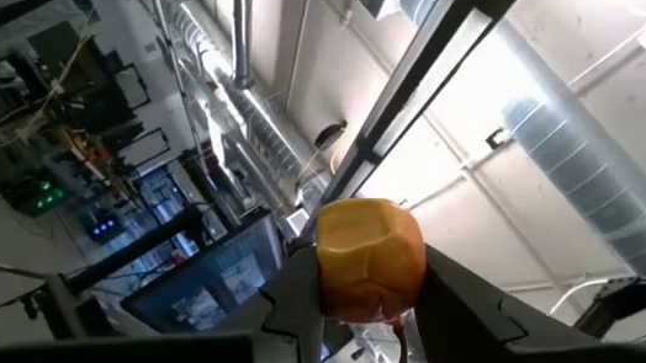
[INFO] depth of the spot at pixel x=35, y=197: 4.42 meters
[INFO] camera range gap the spot at pixel x=168, y=129 over the spot at pixel x=22, y=213: 1.14 meters
[INFO] camera-to-spot at pixel x=306, y=263 distance: 0.09 meters
[INFO] the spot at pixel x=158, y=116-the spot at pixel x=487, y=58 closer to camera: the spot at pixel x=487, y=58
[INFO] measured depth of the spot at pixel x=300, y=193: 4.59 meters
[INFO] the spot at pixel x=158, y=116 → the spot at pixel x=300, y=193 length: 2.32 meters
